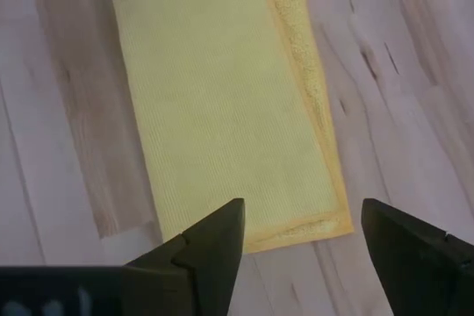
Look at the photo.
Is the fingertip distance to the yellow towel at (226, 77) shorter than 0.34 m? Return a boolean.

True

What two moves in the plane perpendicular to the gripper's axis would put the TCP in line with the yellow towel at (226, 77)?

Left by 0.054 m; up by 0.036 m

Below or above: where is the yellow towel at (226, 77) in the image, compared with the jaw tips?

Above

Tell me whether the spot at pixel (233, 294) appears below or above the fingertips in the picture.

Below

